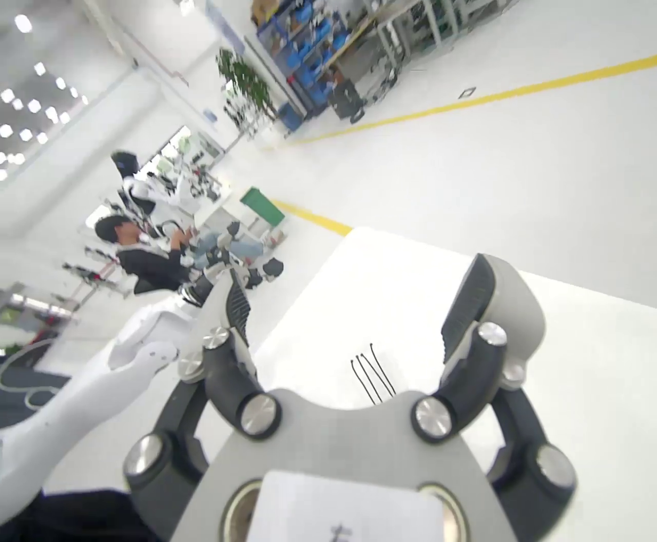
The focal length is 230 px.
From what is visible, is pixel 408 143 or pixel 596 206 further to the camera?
pixel 408 143

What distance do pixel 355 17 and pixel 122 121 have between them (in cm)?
524.1

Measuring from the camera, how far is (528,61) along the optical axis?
1825 millimetres

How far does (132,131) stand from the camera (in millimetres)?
5010

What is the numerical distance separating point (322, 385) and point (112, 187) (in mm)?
6946

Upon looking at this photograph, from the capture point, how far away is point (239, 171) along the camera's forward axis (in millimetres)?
5226

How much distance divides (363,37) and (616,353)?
14.511 ft

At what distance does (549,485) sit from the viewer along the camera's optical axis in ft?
0.18

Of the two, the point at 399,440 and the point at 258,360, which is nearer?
the point at 399,440

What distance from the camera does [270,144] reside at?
547.9 centimetres

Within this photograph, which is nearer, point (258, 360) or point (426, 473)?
point (426, 473)

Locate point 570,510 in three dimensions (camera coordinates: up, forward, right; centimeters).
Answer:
(-26.3, 22.9, 22.7)

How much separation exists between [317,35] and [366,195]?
3.87 m

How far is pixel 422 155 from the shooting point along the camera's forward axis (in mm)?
1953

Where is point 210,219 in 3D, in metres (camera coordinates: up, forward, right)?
(0.411, 2.785, -1.689)

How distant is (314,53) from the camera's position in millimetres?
4140

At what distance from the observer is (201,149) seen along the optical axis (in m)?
5.68

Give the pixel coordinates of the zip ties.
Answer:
[371,371]
